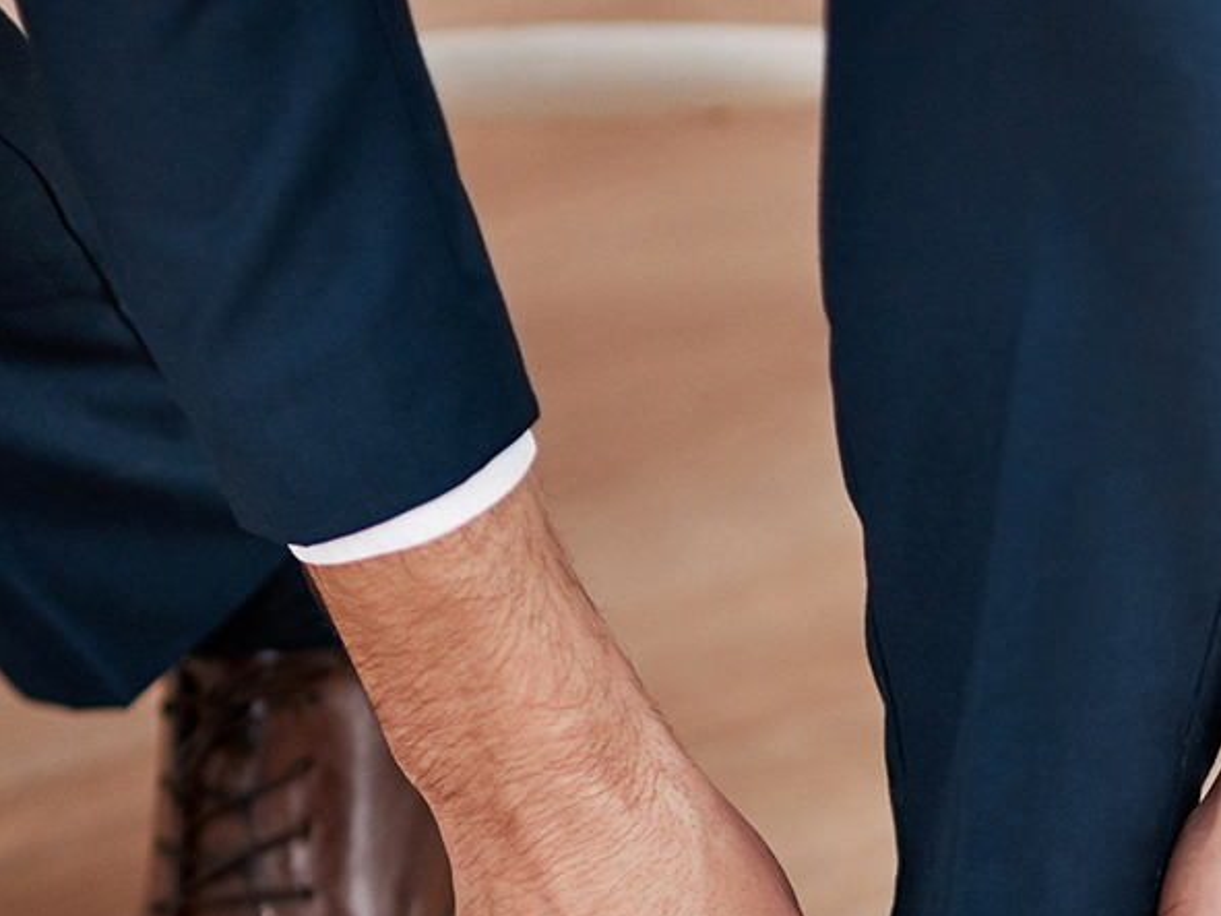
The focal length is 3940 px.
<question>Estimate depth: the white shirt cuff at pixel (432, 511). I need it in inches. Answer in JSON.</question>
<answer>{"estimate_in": 37.3}</answer>
